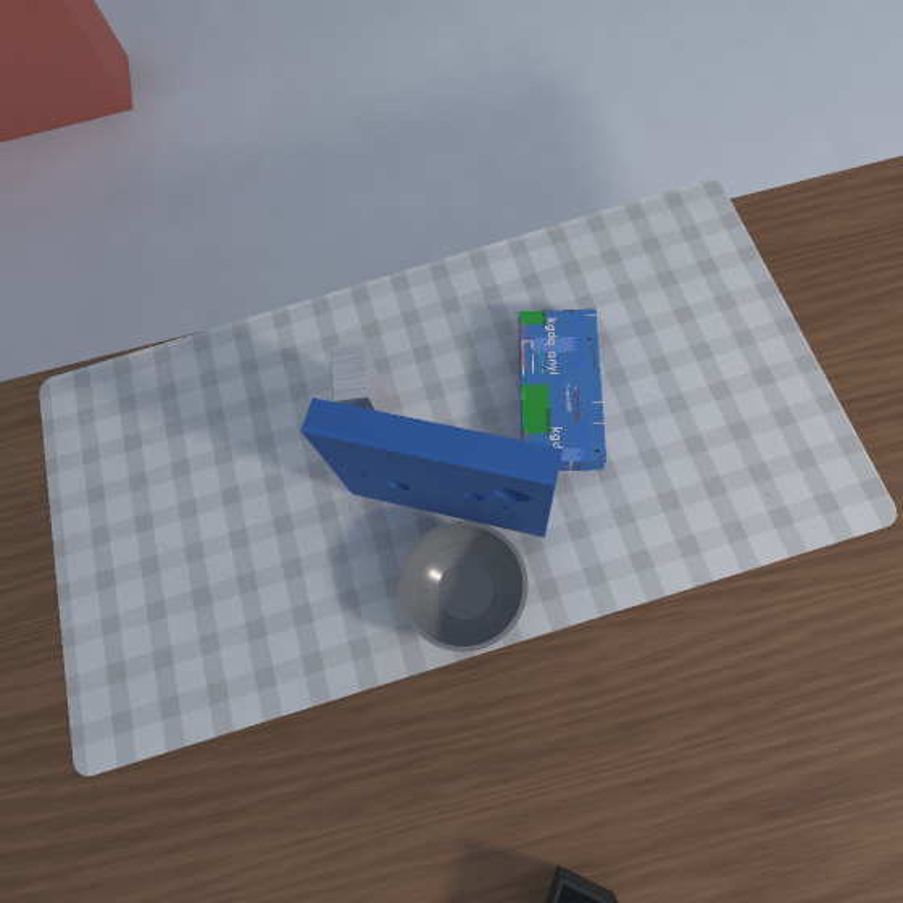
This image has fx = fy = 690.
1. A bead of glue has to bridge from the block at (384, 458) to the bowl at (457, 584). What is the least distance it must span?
7 mm
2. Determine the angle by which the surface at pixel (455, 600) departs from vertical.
90 degrees
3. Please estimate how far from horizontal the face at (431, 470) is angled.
90 degrees
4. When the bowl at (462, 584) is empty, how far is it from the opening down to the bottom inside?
29 mm
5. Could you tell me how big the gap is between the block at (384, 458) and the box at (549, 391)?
24 mm
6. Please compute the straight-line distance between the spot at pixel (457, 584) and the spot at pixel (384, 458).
133 mm
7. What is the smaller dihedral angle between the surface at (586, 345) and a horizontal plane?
0 degrees
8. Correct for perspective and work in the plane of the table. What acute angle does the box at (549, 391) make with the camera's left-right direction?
90 degrees
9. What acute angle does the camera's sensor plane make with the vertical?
70 degrees
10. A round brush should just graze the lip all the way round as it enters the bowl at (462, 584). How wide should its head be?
82 mm
